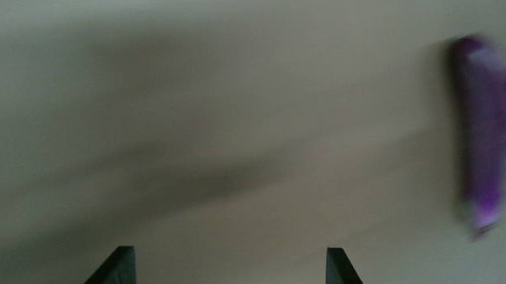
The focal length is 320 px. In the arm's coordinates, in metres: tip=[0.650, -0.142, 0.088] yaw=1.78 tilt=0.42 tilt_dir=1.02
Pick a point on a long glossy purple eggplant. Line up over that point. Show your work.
Long glossy purple eggplant: pixel (480, 74)
Going straight down, the gripper lands at: (201, 172)
Error right in the image ≈ 0.237 m
Error up in the image ≈ 0.061 m
Image right, in the arm's axes = (cos(yaw), sin(yaw)) = (cos(1.78), sin(1.78)) = (-0.208, 0.978)
Image up, in the arm's axes = (-sin(yaw), cos(yaw)) = (-0.978, -0.208)
Move = error right · image right + error up · image up = 0.237 · (-0.208, 0.978) + 0.061 · (-0.978, -0.208) = (-0.109, 0.219) m
Target = tip + move = (0.650, -0.142) + (-0.109, 0.219) = (0.541, 0.077) m
Length of the move = √((-0.109)² + 0.219²) = 0.245 m
Lined up before the move (within 0.02 m)? 0.245 ≥ 0.02, so no
